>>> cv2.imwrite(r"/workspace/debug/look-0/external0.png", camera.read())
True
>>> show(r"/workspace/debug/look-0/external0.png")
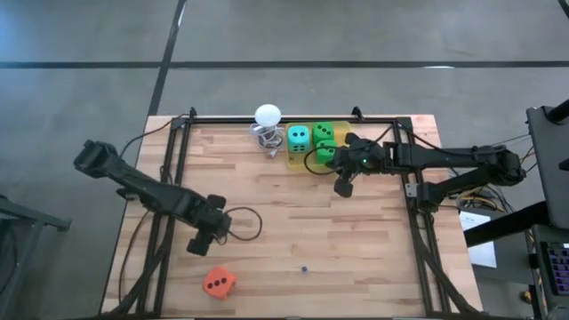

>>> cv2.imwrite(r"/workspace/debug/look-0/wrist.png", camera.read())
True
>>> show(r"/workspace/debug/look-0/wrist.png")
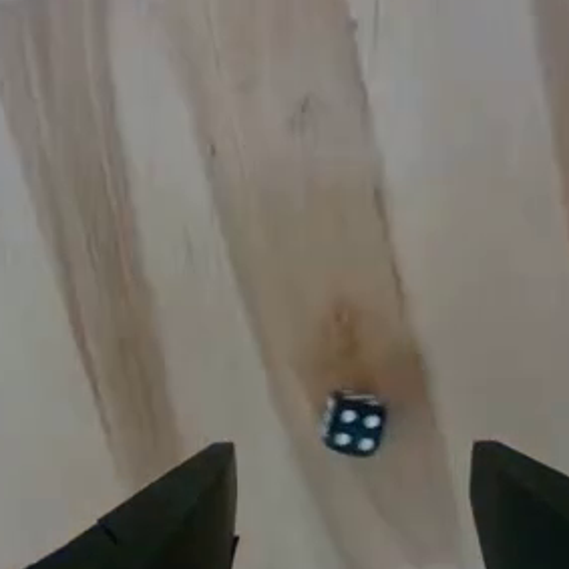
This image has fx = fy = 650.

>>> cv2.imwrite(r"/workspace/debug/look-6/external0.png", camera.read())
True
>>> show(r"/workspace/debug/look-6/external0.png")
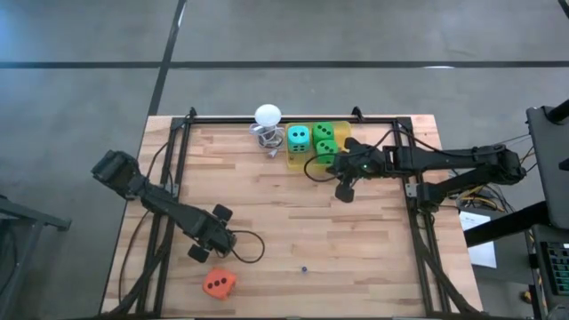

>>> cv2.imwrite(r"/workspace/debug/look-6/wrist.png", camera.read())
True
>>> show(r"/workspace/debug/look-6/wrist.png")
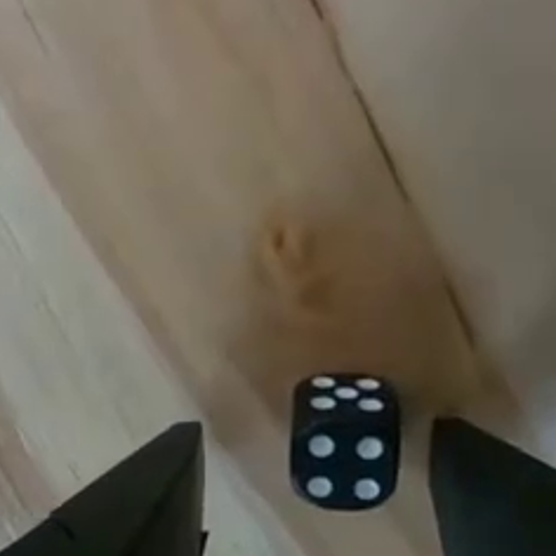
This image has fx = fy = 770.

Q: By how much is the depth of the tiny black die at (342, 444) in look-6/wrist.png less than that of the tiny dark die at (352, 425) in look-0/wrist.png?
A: 67 millimeters
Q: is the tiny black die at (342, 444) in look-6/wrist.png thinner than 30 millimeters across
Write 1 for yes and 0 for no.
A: 1
